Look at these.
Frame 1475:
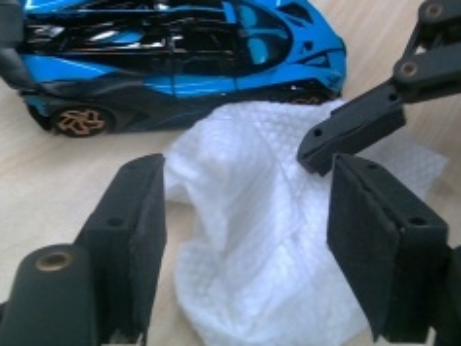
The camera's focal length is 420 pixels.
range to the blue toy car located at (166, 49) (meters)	0.156
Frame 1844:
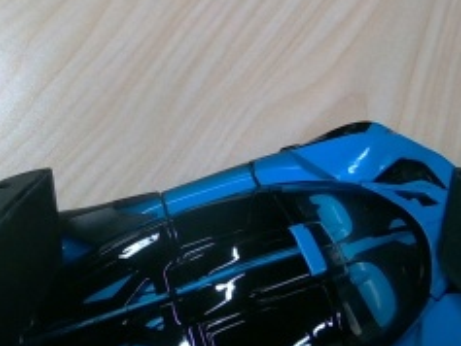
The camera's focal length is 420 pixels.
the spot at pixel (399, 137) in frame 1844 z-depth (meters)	0.108
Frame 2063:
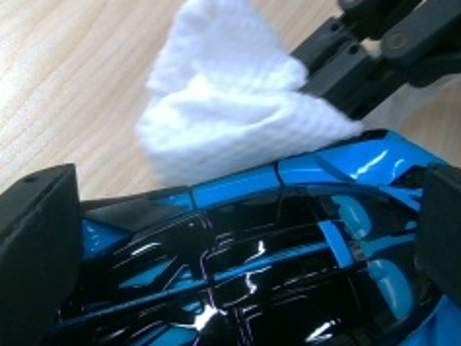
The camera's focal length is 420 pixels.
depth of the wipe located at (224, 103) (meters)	0.111
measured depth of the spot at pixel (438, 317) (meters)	0.095
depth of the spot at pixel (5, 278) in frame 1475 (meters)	0.135
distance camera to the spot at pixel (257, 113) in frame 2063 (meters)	0.111
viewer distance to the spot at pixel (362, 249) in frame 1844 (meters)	0.088
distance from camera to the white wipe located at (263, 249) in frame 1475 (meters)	0.135
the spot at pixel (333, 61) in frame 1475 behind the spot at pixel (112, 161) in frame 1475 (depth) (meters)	0.026
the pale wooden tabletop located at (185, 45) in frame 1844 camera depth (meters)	0.171
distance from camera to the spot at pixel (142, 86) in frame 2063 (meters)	0.162
